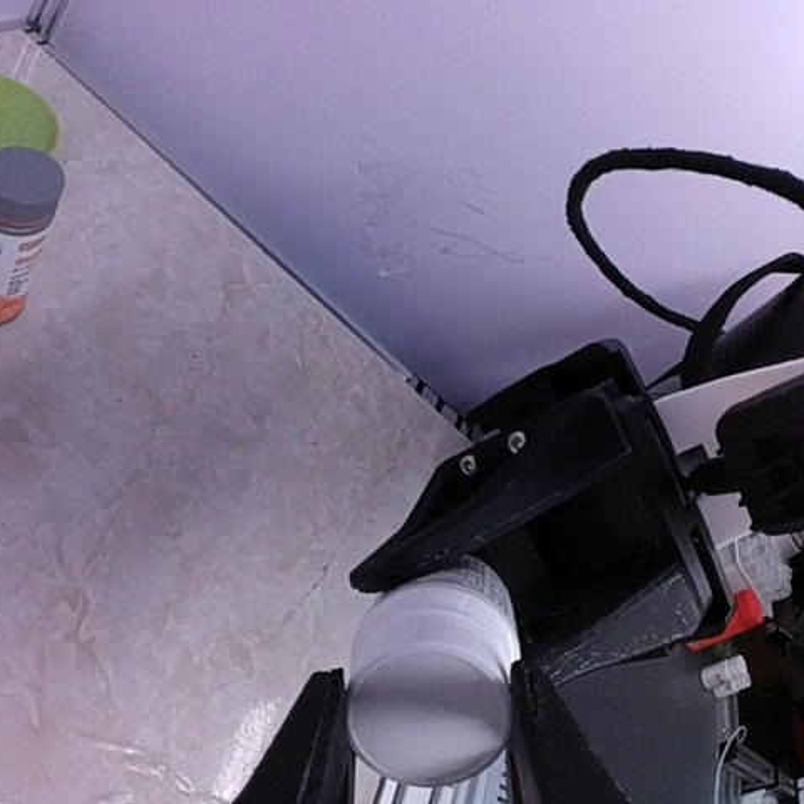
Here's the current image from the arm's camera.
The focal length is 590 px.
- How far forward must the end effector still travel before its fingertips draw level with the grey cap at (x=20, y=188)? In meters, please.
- I'd say 0.218 meters.
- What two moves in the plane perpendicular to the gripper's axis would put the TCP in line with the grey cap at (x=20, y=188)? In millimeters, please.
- Move 214 millimeters to the left and 79 millimeters up.
